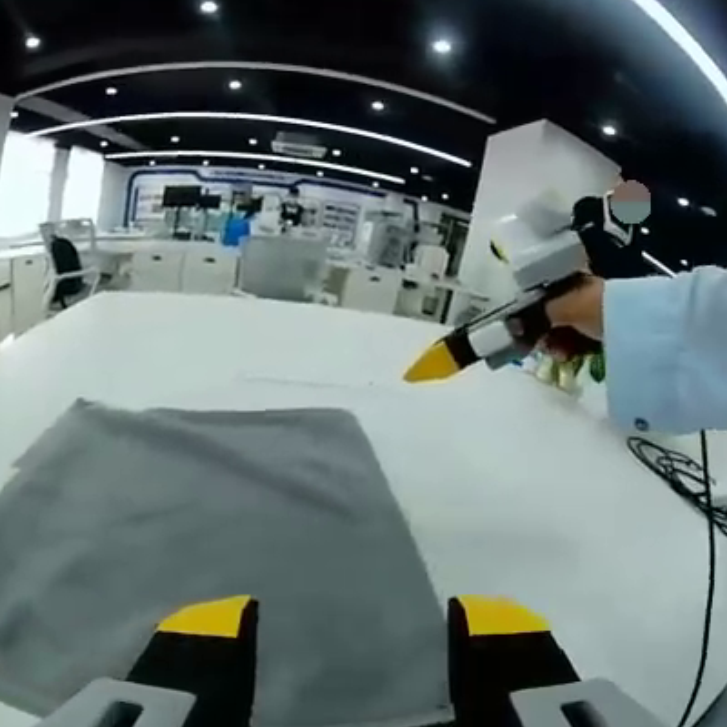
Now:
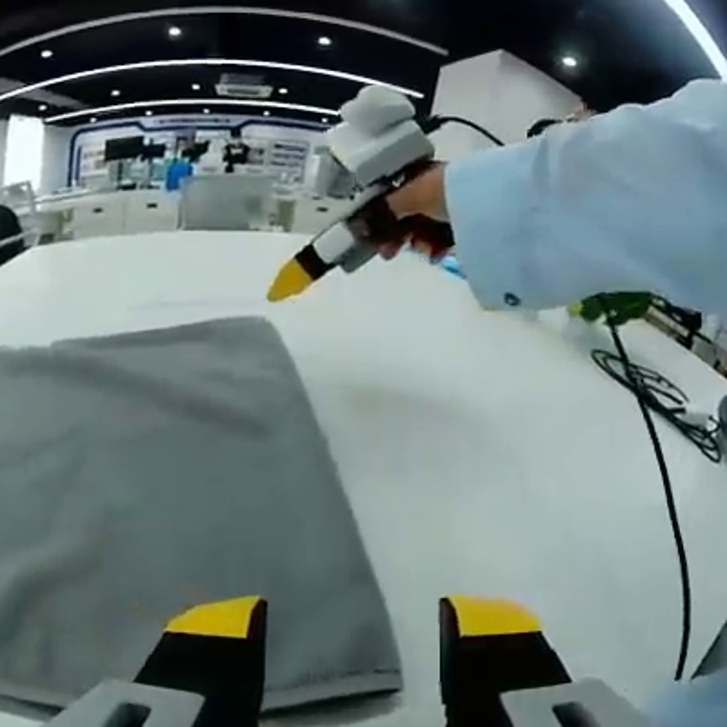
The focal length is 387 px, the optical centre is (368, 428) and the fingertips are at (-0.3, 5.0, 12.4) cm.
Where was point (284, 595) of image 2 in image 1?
[361, 650]
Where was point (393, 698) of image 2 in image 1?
out of view
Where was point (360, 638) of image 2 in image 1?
[424, 684]
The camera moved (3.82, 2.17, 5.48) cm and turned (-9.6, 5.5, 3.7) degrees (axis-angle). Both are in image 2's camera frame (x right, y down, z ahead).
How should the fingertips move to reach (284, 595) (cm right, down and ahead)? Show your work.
Same point in image 1: (361, 650)
Lens distortion: too large to triangulate
Estimated depth ≈ 17.1 cm
Right of the camera ≈ -4.0 cm
Down from the camera ≈ 8.0 cm
Offset = (right, down, depth) − fingertips = (-4.0, 8.0, 17.1) − (-0.3, 5.0, 12.4) = (-3.7, 3.0, 4.7) cm
Would closing now pinch that exact spot? no
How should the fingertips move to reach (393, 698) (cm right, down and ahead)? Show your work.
Same point in image 1: out of view, so can't triangulate
Estimated depth ≈ 13.9 cm
Right of the camera ≈ 1.1 cm
Down from the camera ≈ 11.8 cm
Offset = (right, down, depth) − fingertips = (1.1, 11.8, 13.9) − (-0.3, 5.0, 12.4) = (1.4, 6.8, 1.5) cm
Would closing now pinch that exact spot? no
